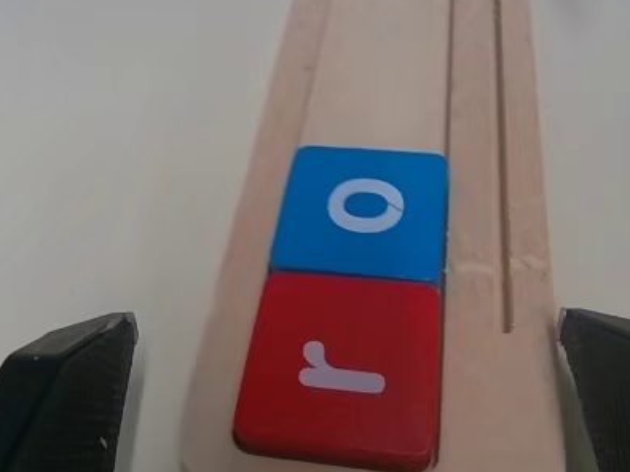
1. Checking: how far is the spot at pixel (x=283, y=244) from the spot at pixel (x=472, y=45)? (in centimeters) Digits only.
8.2
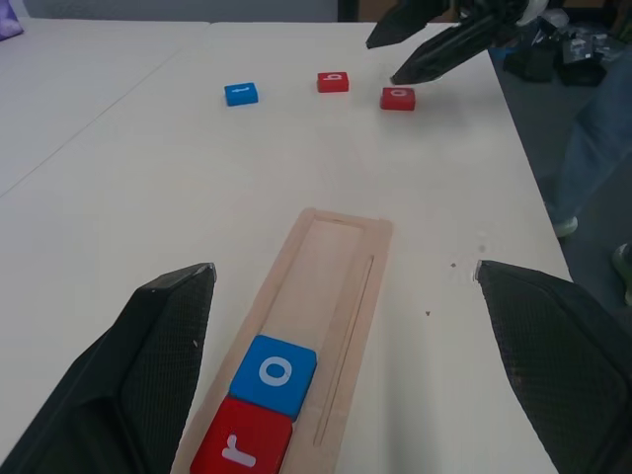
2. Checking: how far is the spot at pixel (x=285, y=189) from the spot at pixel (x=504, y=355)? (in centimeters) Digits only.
20.1
